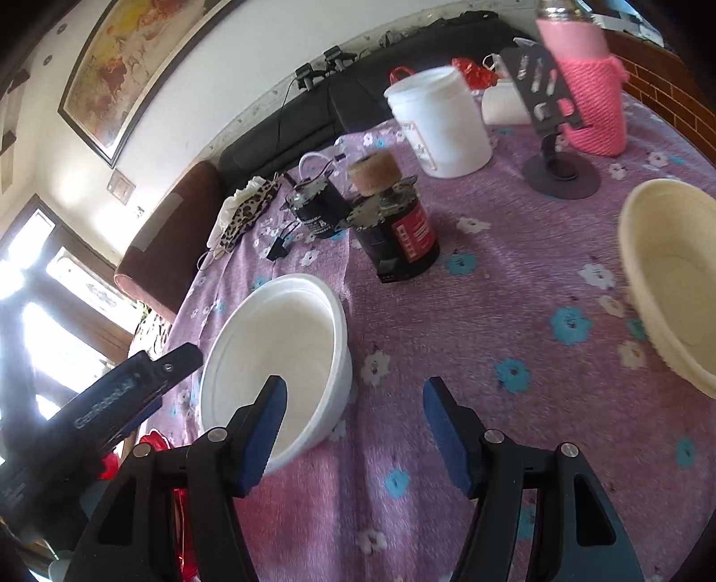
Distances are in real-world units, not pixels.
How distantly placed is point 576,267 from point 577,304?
0.098 ft

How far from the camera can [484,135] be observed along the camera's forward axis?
21.9 centimetres

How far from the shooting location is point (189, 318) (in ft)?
1.396

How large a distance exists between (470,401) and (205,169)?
194.5 centimetres

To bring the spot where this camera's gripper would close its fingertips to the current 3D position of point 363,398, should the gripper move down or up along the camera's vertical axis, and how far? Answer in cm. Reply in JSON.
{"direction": "down", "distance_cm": 2.4}

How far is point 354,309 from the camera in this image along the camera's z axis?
0.222 meters

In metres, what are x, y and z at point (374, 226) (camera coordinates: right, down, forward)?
(0.014, -0.056, 0.181)

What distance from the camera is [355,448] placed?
162 mm

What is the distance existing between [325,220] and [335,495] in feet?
0.873

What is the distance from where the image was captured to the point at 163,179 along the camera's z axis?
1596 mm

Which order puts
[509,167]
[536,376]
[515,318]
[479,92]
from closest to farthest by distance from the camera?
[536,376], [515,318], [509,167], [479,92]

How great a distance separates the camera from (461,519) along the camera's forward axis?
0.107 metres

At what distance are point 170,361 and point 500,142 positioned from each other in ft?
1.220

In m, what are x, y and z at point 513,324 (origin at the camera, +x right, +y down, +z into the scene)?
(0.100, 0.010, 0.150)

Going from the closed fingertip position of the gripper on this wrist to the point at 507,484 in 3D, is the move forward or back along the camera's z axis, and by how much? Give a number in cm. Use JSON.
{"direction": "back", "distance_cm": 7.8}

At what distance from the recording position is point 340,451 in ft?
0.545

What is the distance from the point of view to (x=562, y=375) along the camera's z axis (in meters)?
0.118

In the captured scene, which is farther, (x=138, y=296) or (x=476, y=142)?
(x=138, y=296)

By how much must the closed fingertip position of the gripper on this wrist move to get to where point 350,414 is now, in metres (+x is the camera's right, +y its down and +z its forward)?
(-0.003, 0.035, 0.048)

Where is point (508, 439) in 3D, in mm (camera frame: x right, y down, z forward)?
(48, 41, 69)

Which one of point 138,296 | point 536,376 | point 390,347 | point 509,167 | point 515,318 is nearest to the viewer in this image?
point 536,376

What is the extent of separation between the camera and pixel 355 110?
1009 mm

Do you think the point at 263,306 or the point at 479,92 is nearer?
the point at 263,306

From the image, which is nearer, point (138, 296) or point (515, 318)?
point (515, 318)

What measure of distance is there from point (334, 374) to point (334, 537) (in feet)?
0.378

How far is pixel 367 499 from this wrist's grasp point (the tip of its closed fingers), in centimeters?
8.1

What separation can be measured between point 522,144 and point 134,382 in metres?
0.382
